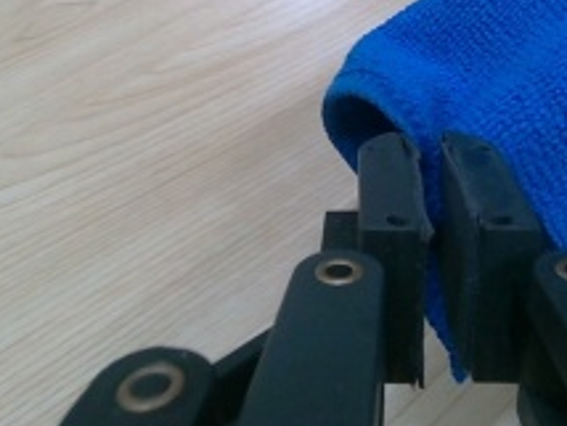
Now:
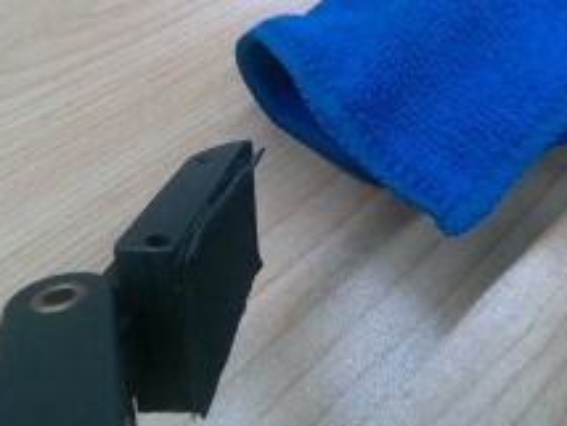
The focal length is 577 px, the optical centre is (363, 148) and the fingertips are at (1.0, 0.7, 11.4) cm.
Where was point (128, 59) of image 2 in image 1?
[134, 150]
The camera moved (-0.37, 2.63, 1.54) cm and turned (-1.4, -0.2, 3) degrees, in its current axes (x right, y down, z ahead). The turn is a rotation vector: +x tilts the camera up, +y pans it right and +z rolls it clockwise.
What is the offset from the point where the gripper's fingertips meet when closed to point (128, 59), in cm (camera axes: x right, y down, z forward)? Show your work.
Match in image 1: (134, 150)
Lens distortion: small
Corrected for the turn = (134, 150) rotated by (1.4, 0.2, -3) degrees = (136, 148)
Disparity in y = 148 - 59 = 89 px
Pixels from centre = 148 - 148 = 0 px
Depth = (focal length * move down - pixels from centre * move ahead) / disparity = (577 * 2.63 - 0 * 1.54) / 89 = (1517.51 - 0) / 89 = 1517.51 / 89 = 17.1 cm
Right of the camera = (x - centre x) * depth / focal length = (128 - 363) * 17.1 / 577 = -7.0 cm
Down from the camera = (y - centre y) * depth / focal length = (59 - 148) * 17.1 / 577 = -2.6 cm
Offset = (right, down, depth) - fingertips = (-7.0, -2.6, 17.1) - (1.0, 0.7, 11.4) = (-8.0, -3.3, 5.7) cm
If I closed now, would that point be between the fingertips? no
